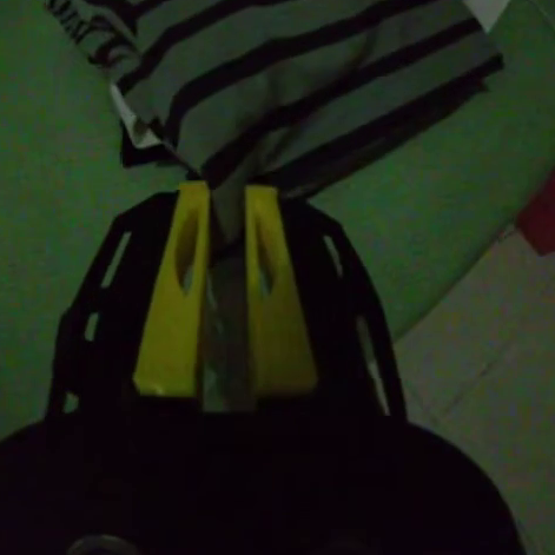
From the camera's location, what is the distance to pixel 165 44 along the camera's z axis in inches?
7.52

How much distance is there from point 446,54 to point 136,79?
0.963 ft

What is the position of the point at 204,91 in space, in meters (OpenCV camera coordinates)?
(-0.050, -0.128, 0.202)

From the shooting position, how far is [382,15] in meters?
0.235

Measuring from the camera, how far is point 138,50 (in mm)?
195

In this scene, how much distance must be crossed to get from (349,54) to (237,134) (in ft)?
0.413

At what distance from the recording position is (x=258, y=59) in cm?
20.9

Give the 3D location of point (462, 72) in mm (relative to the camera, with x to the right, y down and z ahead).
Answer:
(195, -192, 265)

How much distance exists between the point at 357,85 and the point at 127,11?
208 millimetres

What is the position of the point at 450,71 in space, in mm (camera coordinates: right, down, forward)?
(179, -190, 263)

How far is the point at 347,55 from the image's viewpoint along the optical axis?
0.235 meters

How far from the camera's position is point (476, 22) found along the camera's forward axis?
25.4 cm

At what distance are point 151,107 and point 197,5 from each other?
93mm

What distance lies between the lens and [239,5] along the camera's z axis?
0.198 meters

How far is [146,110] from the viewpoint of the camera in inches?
7.92

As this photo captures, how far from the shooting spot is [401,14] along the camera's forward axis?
239 millimetres

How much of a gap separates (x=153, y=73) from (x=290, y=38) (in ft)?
0.365
